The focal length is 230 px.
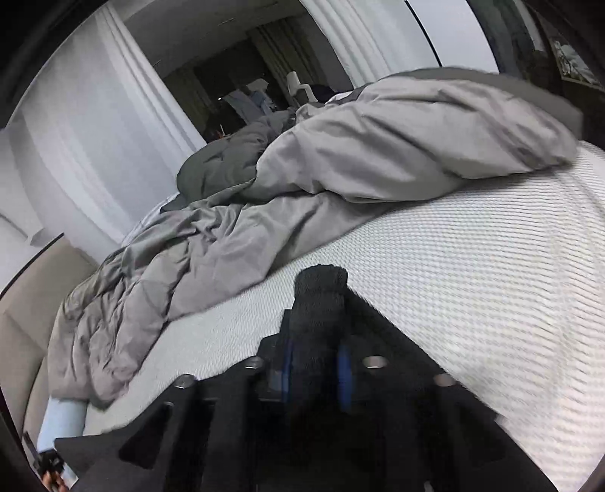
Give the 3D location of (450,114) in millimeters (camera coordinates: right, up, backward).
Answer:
(228, 235, -276)

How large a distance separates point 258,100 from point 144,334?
12.134ft

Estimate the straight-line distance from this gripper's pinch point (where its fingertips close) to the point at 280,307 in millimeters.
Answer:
250

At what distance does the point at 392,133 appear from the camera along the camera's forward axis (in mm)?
325

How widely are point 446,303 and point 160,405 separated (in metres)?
0.274

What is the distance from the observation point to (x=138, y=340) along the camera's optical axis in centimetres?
50.0

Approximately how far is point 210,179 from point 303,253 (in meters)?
0.350

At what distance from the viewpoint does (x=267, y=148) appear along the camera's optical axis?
1.586 feet

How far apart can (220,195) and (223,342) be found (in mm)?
358

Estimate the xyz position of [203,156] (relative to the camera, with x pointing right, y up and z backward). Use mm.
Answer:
(-327, 318, -625)

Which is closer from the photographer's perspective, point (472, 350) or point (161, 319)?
point (472, 350)

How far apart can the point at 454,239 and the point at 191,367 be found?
487mm

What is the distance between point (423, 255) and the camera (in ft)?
0.999

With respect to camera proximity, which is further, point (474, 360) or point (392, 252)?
point (392, 252)

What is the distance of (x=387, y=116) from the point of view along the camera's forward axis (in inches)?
12.54

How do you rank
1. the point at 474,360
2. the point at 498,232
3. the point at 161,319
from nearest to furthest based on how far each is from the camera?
the point at 474,360 < the point at 498,232 < the point at 161,319

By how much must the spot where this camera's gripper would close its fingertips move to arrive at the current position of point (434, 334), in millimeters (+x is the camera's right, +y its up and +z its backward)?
(132, -43, -88)

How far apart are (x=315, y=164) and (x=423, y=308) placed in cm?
30.5

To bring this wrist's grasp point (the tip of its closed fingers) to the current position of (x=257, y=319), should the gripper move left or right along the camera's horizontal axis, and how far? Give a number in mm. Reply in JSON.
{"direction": "left", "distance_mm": 87}

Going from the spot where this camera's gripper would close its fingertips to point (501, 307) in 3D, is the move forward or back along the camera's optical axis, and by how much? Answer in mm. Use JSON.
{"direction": "forward", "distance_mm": 59}

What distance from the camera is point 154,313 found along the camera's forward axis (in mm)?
530

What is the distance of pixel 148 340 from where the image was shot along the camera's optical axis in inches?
20.23

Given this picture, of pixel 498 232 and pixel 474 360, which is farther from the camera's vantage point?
pixel 498 232

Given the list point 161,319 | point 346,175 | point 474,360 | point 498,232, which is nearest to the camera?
point 474,360

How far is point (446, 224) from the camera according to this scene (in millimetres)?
322

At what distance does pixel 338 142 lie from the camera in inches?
14.71

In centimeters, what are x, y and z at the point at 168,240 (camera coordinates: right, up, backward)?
(-39.6, 5.5, -57.0)
